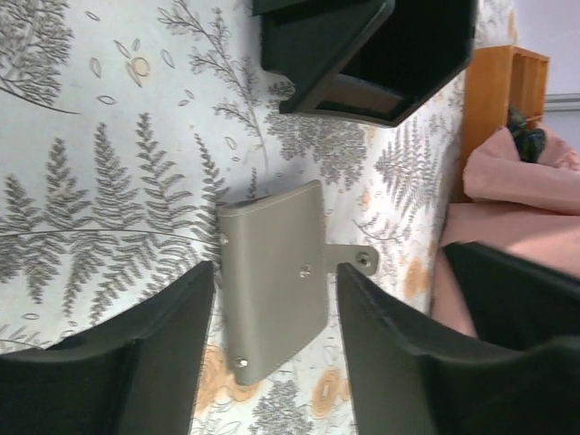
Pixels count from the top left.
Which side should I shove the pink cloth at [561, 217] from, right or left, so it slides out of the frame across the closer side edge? left
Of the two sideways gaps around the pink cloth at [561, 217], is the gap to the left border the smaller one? no
